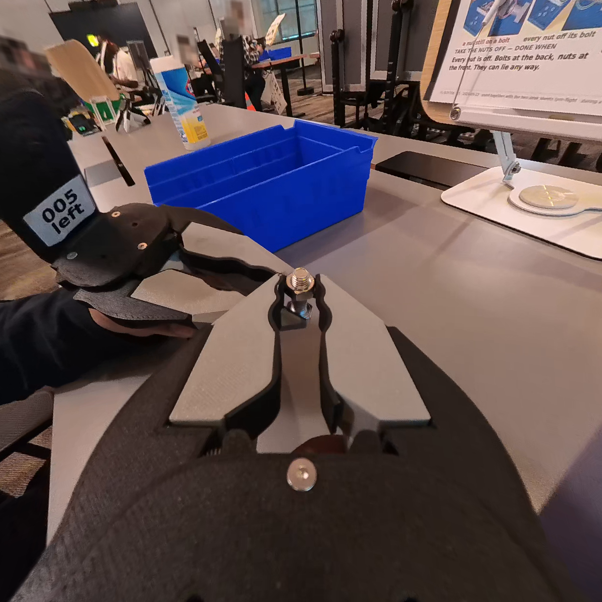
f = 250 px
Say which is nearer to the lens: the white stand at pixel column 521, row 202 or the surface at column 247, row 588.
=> The surface at column 247, row 588
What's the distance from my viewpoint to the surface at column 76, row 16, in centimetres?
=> 414.8 cm
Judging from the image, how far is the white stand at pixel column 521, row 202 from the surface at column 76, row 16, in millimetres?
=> 7141 mm
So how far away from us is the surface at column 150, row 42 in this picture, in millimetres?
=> 4870 mm
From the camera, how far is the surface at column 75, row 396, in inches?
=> 9.8 in
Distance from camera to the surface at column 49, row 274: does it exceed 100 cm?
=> Yes
